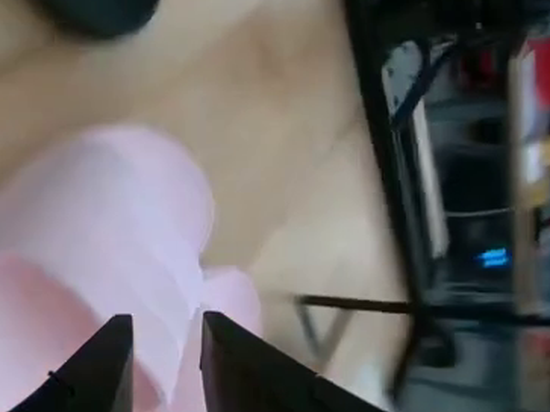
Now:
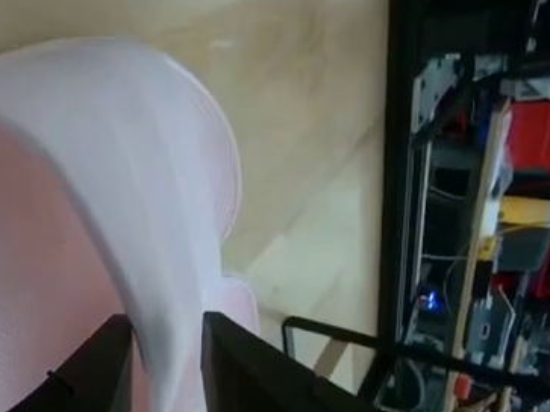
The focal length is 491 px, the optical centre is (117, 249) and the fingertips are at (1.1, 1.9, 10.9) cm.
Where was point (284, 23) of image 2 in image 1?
[241, 60]
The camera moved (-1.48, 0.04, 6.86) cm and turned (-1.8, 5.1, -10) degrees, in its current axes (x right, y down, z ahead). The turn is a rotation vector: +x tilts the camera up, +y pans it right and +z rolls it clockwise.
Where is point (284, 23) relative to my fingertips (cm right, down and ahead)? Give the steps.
In image 1: (241, 60)
Lens distortion: small
Without the rotation = (241, 60) rotated by (1.8, -5.1, 10) degrees = (229, 67)
Disparity in x = 229 − 284 = -55 px
Pixels from centre = 229 − 117 = 112 px
Depth = (focal length × move right − pixels from centre × move ahead) / disparity = (491 × (-1.48) − 112 × 6.86) / (-55) = (-726.68 − 768.32) / (-55) = -1495 / (-55) = 27.2 cm
Right of the camera = (x − centre x) × depth / focal length = (284 − 117) × 27.2 / 491 = 9.3 cm
Down from the camera = (y − centre y) × depth / focal length = (23 − 249) × 27.2 / 491 = -12.5 cm
Offset = (right, down, depth) − fingertips = (9.3, -12.5, 27.2) − (1.1, 1.9, 10.9) = (8.2, -14.4, 16.3) cm
Between the fingers? no
